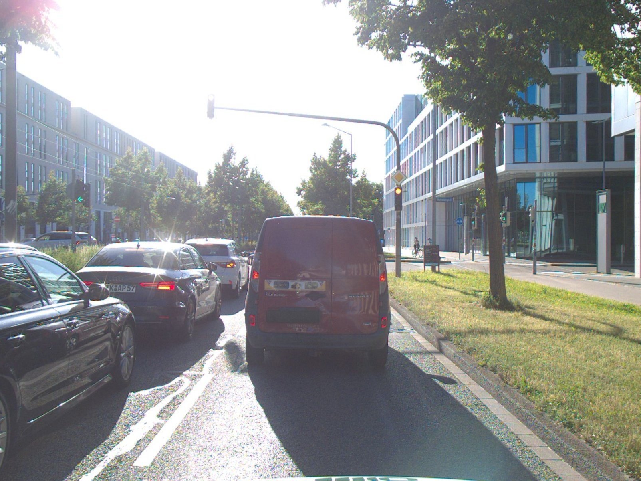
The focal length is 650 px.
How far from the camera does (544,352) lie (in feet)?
26.4

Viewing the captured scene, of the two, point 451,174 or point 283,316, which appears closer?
point 283,316

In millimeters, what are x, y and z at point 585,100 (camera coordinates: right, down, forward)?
(19794, -10003, 48005)

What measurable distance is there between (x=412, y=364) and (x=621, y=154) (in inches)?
1785

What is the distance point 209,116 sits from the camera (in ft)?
76.1

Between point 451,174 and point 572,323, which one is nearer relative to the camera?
point 572,323

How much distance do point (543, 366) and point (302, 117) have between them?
17.6 m

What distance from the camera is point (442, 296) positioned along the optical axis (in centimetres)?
1511

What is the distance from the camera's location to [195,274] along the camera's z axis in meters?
9.94

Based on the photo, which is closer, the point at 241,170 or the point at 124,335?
the point at 124,335

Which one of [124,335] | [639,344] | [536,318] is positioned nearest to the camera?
[124,335]

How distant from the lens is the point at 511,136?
49340 mm

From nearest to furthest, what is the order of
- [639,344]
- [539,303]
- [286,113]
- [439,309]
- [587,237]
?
[639,344]
[439,309]
[539,303]
[286,113]
[587,237]

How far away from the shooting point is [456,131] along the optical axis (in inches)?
2666

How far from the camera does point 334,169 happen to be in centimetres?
6779

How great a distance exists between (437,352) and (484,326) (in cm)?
154

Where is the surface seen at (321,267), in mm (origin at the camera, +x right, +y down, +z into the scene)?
(5, 296, 7437)

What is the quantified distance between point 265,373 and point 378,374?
1.32 m

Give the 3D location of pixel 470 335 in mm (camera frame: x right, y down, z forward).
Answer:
(2207, 1328, 9498)

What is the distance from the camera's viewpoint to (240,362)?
8034 mm

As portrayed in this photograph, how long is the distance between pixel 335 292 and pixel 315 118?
55.2 feet

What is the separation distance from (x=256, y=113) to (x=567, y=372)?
1832 centimetres

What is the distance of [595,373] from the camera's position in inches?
271
